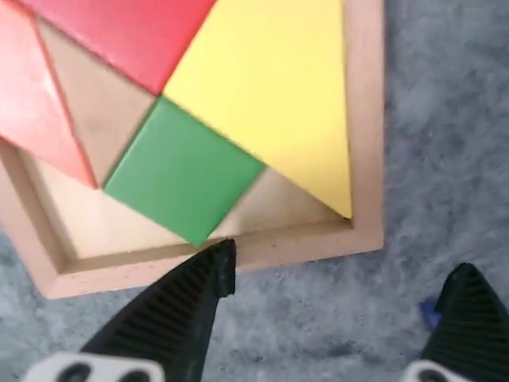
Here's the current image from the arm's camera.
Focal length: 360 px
With the gripper opened to 9 centimetres, will the green square fit between the fingers? Answer yes or no. Yes
Which one is farther, camera-wise: the yellow triangle located at (258, 75) or the wooden tray? The wooden tray
From this vantage point, how far off is the red triangle located at (34, 118)? 10 centimetres
